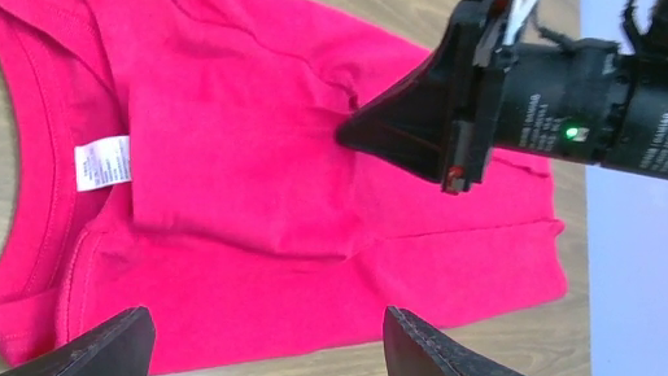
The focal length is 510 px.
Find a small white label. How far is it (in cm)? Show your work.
Location: (104, 161)
Edges: (75, 165), (130, 161)
Size in the image = sqrt((130 - 75)^2 + (165 - 161)^2) = 55 px
Physical size ≈ 2.8 cm
Depth = focal length * physical size / size in the image = 510 * 2.8 / 55 = 26.0 cm
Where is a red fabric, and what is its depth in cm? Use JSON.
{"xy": [265, 239], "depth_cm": 34.3}
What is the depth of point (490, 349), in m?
0.56
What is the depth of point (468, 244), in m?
0.52
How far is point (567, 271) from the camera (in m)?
0.70
